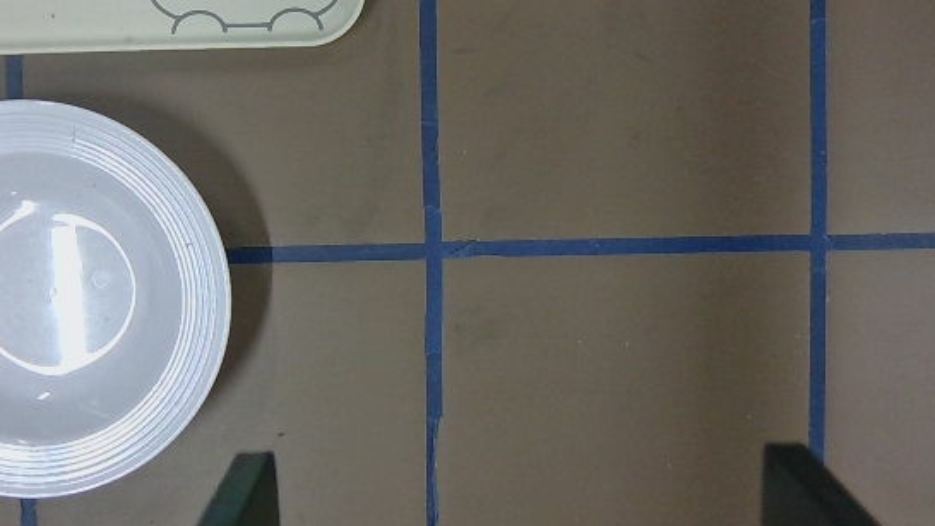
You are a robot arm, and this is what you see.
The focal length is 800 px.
In which direction and by how much should the end effector translate sideways to align with the plate located at (69, 293)? Answer in a sentence.
The lateral move that lines the hand up with the plate located at (69, 293) is 24.0 cm left.
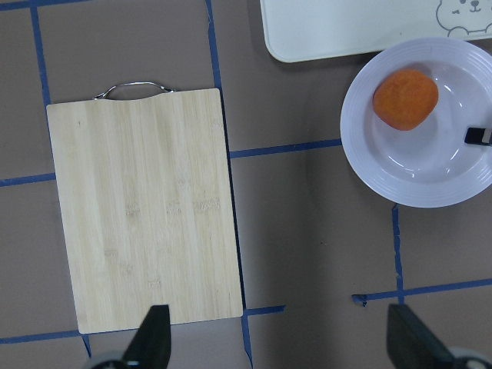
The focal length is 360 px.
In which direction and by how much should the end effector translate sideways to align with the plate located at (423, 167)? Answer in a sentence.
The lateral move that lines the hand up with the plate located at (423, 167) is 24.0 cm right.
